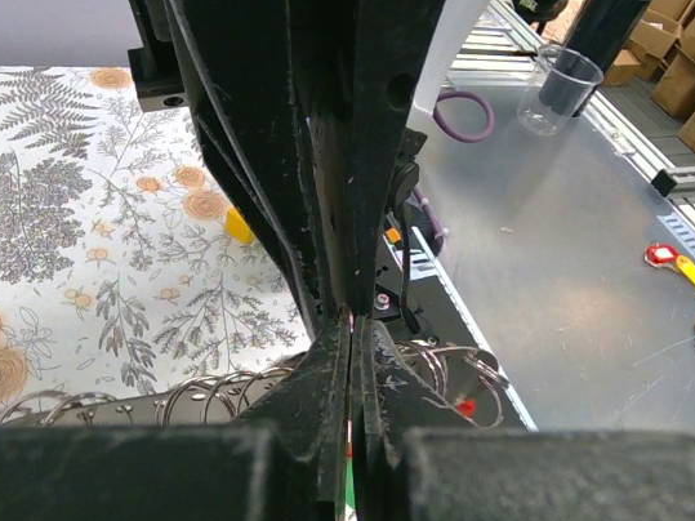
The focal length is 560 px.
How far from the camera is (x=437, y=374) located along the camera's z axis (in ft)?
1.439

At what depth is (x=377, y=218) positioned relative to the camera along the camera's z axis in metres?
0.139

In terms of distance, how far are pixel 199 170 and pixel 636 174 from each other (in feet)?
1.862

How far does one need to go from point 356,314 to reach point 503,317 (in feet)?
1.259

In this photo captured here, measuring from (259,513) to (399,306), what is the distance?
44.8cm

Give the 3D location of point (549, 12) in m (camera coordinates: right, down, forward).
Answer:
(0.561, -0.688, 1.511)

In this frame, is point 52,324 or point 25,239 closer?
point 52,324

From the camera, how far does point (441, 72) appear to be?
0.390 metres

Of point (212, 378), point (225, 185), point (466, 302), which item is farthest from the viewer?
point (466, 302)

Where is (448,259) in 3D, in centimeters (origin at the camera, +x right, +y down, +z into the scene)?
(9.8, -0.1, 54.0)

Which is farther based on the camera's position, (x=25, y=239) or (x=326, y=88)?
(x=25, y=239)

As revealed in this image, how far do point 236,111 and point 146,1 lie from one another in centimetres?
3.4

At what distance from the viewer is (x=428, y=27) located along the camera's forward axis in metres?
0.111

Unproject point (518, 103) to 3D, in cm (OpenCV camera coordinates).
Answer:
(24.7, -22.5, 78.7)

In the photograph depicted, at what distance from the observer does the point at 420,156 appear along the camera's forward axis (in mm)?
643

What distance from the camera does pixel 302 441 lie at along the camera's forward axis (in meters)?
0.071

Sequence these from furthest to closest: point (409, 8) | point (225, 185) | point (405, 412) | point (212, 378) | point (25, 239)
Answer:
point (25, 239), point (212, 378), point (225, 185), point (409, 8), point (405, 412)

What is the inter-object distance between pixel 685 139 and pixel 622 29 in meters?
2.382

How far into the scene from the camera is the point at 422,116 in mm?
397

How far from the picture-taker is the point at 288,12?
102 mm

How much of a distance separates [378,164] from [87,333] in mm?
346

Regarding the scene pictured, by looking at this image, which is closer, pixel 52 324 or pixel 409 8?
pixel 409 8

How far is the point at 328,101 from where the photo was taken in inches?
4.88
